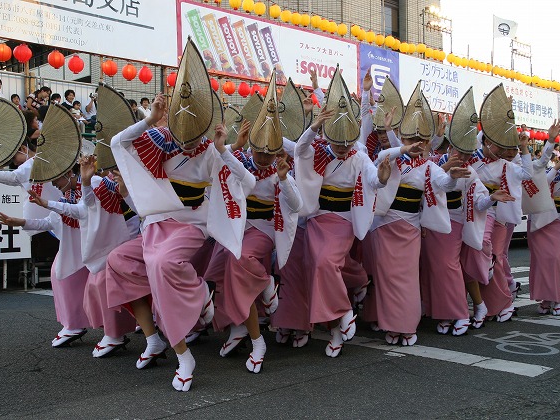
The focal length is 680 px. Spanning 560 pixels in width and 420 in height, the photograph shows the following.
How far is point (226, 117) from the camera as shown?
673 centimetres

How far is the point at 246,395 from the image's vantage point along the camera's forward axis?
13.2 ft

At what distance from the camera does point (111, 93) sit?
507 centimetres

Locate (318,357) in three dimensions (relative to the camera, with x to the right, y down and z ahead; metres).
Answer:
(0.29, 1.11, 5.08)

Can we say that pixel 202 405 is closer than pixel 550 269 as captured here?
Yes

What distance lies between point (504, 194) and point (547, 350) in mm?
1371

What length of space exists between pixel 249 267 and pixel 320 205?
917 mm

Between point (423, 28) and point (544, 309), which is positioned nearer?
point (544, 309)

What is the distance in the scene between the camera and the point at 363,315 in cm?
597

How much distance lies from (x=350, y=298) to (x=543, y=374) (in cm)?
196

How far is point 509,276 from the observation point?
7.39m

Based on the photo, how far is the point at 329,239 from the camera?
5238mm

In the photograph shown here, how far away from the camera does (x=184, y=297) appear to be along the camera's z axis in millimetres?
4307

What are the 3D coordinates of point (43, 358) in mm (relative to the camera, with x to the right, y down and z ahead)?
(-1772, 1113, 5043)

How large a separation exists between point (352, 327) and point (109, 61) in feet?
30.8

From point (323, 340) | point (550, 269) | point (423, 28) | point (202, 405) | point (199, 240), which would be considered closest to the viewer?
point (202, 405)

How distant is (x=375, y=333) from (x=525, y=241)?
1191 centimetres

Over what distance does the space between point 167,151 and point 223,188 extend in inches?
17.9

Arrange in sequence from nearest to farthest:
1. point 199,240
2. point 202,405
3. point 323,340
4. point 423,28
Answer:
point 202,405 < point 199,240 < point 323,340 < point 423,28

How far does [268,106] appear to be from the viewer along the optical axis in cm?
484

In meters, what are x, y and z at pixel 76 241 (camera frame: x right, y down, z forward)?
(-1.66, 0.26, 5.48)

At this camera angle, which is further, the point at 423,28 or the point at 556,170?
the point at 423,28

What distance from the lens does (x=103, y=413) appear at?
3683mm
